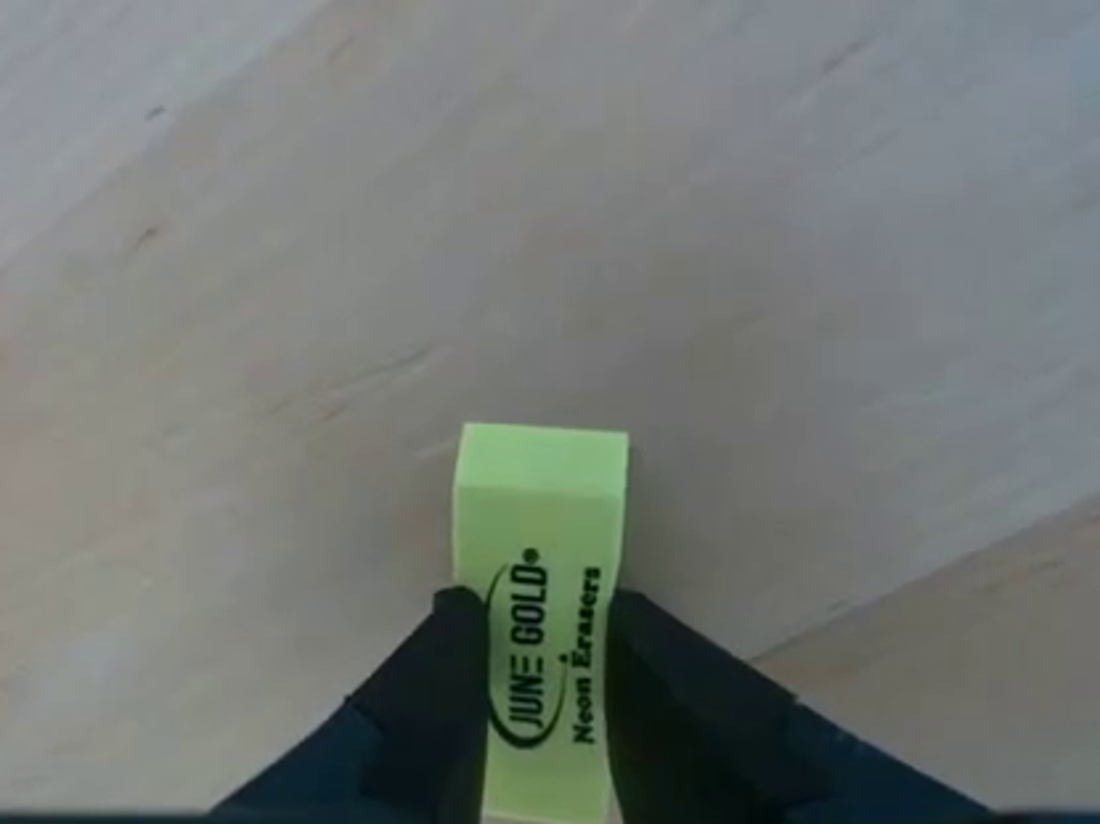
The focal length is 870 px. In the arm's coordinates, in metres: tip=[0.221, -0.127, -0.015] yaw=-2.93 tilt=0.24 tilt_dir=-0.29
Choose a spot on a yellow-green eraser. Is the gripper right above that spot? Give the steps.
Yellow-green eraser: pixel (542, 541)
Going straight down, the gripper lands at: (552, 626)
Gap right in the image ≈ 0.000 m
Gap up in the image ≈ 0.012 m
Image right, in the arm's axes = (cos(yaw), sin(yaw)) = (cos(-2.93), sin(-2.93)) = (-0.978, -0.210)
Image up, in the arm's axes = (-sin(yaw), cos(yaw)) = (0.210, -0.978)
Move = gap right · image right + gap up · image up = 0.000 · (-0.978, -0.210) + 0.012 · (0.210, -0.978) = (0.003, -0.012) m
New position = tip + move = (0.221, -0.127) + (0.003, -0.012) = (0.224, -0.139) m
Distance to move = √(0.003² + (-0.012)²) = 0.012 m
Lined up (within 0.02 m)? 0.012 < 0.02, so yes
